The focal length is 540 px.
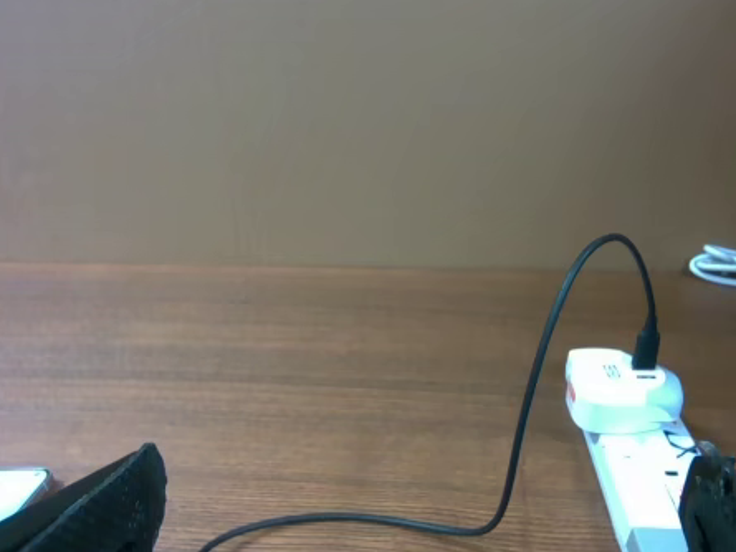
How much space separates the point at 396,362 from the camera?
0.461 metres

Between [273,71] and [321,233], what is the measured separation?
0.598 ft

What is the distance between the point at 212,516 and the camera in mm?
324

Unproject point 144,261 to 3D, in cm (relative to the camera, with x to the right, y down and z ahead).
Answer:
(-26.8, -1.7, 68.2)

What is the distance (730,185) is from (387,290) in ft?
1.327

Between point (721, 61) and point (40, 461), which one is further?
point (721, 61)

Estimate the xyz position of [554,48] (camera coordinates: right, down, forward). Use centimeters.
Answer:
(19.0, -23.1, 52.8)

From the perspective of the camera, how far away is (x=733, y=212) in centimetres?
57.6

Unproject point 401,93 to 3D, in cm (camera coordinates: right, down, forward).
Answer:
(3.6, -19.2, 56.5)

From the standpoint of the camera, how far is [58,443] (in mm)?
391

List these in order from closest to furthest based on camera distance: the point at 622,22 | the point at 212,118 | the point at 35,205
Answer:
the point at 622,22, the point at 212,118, the point at 35,205

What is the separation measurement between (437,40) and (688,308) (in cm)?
37.9

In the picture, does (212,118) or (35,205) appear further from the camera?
(35,205)

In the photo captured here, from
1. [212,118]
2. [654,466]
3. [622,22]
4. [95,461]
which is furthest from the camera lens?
[212,118]

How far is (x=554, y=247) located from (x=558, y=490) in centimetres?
35.5

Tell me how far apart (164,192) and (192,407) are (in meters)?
0.311

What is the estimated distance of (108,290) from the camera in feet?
2.027

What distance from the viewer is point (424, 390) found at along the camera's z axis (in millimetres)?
423

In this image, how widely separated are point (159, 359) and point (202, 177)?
0.234 m

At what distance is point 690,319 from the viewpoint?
506 millimetres

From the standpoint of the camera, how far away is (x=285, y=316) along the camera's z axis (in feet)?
1.788

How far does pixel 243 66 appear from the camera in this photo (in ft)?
1.874
